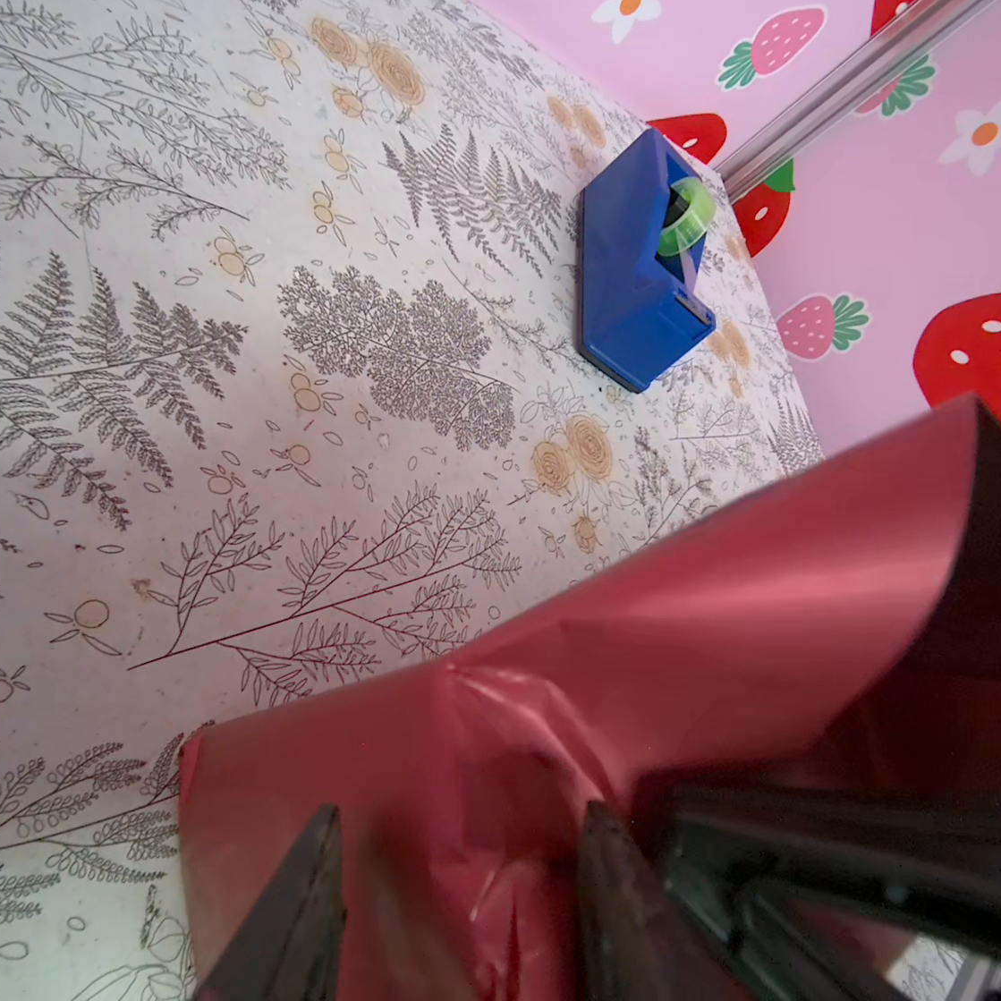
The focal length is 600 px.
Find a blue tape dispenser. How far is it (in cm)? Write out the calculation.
Location: (645, 320)
Endpoints: (646, 389), (648, 130)
Apparent span = √((648 - 646)² + (389 - 130)²) = 259 px
Physical span ≈ 16.7 cm
Depth = focal length · physical span / apparent span = 600 · 16.7 / 259 = 38.7 cm
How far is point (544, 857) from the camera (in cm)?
9.0
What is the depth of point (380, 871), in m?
0.097
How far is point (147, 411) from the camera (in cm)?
20.7
